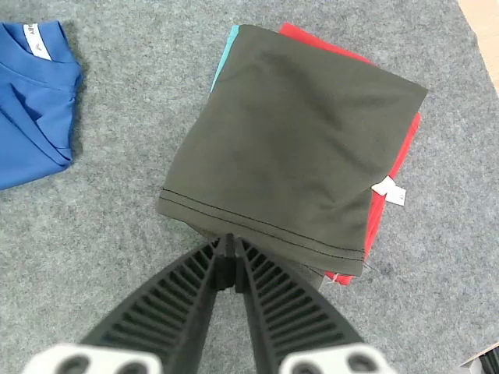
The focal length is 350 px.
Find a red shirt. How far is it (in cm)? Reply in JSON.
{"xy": [376, 213], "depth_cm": 27.5}
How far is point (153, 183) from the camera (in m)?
0.302
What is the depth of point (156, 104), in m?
0.313
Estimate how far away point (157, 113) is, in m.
0.312
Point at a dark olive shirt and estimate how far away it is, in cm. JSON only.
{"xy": [295, 155], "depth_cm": 26.6}
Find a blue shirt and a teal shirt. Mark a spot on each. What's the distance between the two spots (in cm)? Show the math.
Blue shirt: at (30, 117), depth: about 27.9 cm
Teal shirt: at (232, 40), depth: about 29.9 cm
Gap across the image: about 17.3 cm
Depth gap = 29.9 - 27.9 = 2.0 cm
Distance = sqrt(gap across the image^2 + depth gap^2) = sqrt(17.3^2 + 2.0^2) = 17.4 cm
